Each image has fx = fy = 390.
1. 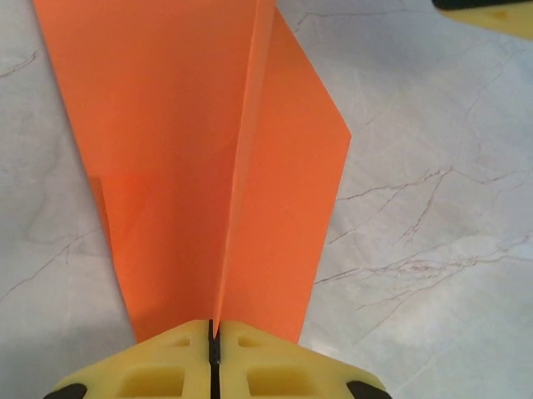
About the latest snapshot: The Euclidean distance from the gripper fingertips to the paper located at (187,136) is 6.0 centimeters.
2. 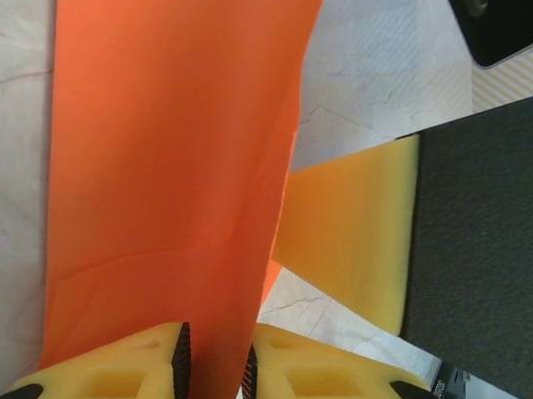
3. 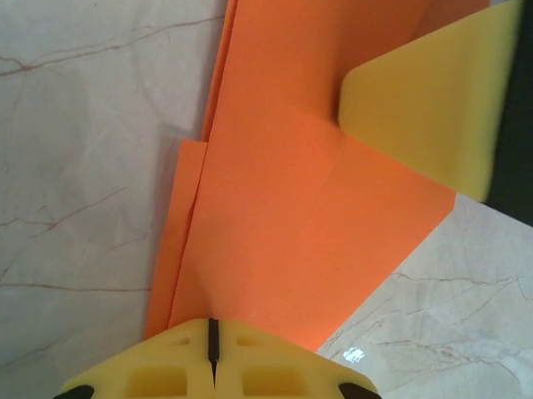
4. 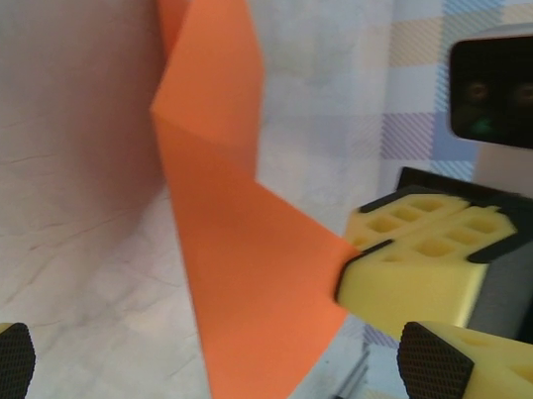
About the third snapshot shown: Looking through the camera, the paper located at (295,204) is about 10.0 centimeters away.
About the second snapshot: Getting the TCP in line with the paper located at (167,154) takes 1.2 centimeters to the left and 3.7 centimeters up.
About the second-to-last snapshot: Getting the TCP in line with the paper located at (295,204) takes 2.1 centimeters to the right and 2.6 centimeters up.
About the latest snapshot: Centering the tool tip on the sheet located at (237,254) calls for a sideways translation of 0.7 centimeters to the right.
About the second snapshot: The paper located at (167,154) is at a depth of 10.2 centimeters.
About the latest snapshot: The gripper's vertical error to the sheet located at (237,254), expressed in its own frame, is 0.8 centimeters up.
